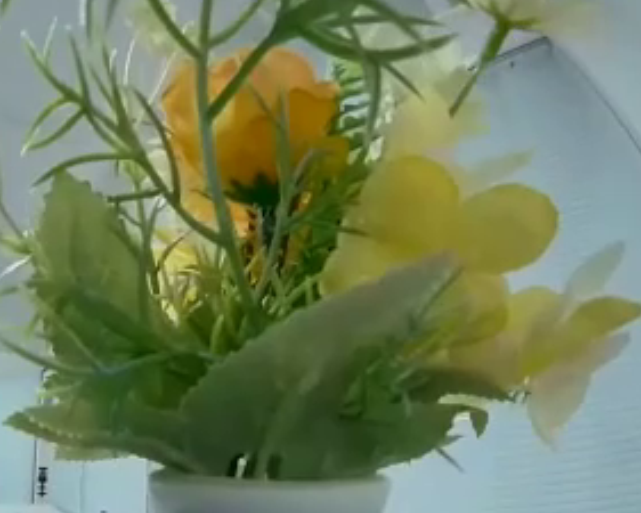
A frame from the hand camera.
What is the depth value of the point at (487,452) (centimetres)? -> ~65.2 cm.
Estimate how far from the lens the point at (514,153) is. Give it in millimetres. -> ~894 mm.
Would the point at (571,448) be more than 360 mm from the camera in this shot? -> Yes.
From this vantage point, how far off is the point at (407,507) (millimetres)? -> ~687 mm.
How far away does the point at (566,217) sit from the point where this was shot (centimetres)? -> ~75.8 cm.
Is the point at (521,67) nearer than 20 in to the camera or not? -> No.
